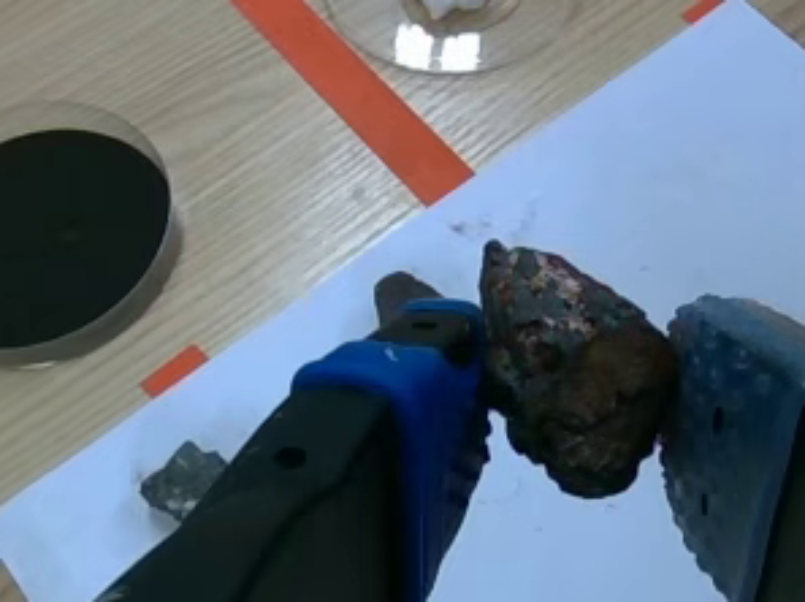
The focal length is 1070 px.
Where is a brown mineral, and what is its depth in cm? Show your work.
Location: (570, 383)
Opposite edges: (483, 322), (656, 434)
Span in pixels = sqrt((656 - 483)^2 + (434 - 322)^2) = 206 px
Physical span: about 2.6 cm
Distance from the camera = focal length * physical span / span in pixels = 1070 * 2.6 / 206 = 13.5 cm
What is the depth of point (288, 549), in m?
0.09
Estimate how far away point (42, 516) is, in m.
0.29
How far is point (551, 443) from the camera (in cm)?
13.1
